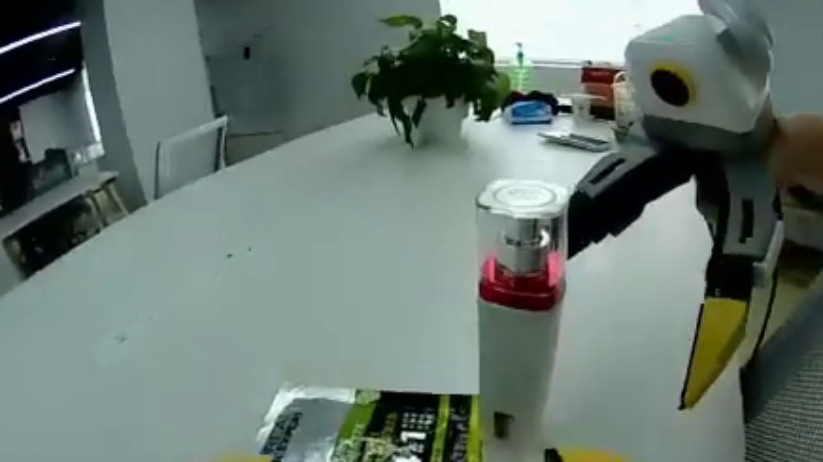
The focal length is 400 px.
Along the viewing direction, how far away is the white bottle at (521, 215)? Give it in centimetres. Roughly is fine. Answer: Roughly 15 cm.
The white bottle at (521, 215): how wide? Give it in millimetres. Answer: Roughly 36 mm.
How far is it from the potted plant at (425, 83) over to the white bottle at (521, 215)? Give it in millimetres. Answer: Roughly 786 mm.
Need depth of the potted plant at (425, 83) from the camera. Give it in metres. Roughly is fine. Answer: Roughly 0.83 m.
